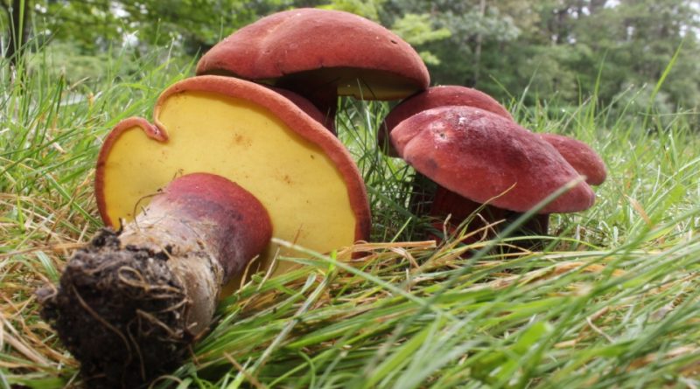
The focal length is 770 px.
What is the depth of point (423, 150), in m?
0.272
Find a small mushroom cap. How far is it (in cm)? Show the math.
Position in the image: (321, 55)
Opposite edges: (216, 45), (424, 64)
Size in pixels = sqrt((424 - 216)^2 + (64 - 45)^2) = 209 px
Physical size: about 8.5 cm
Distance from the camera = focal length * physical size / size in pixels = 770 * 8.5 / 209 = 31.3 cm
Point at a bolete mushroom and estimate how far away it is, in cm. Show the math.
Position in the image: (197, 220)
Opposite edges: (68, 346), (307, 115)
Size in pixels = sqrt((307 - 68)^2 + (346 - 115)^2) = 332 px
Physical size: about 11.1 cm
Distance from the camera = focal length * physical size / size in pixels = 770 * 11.1 / 332 = 25.7 cm
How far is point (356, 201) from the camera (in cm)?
26.2
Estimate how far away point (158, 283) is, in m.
0.212
